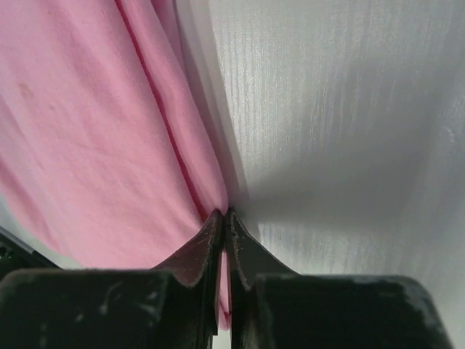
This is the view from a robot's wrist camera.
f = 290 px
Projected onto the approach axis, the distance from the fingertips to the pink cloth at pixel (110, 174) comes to 3 centimeters.
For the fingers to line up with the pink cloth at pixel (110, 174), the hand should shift 7 centimeters left.
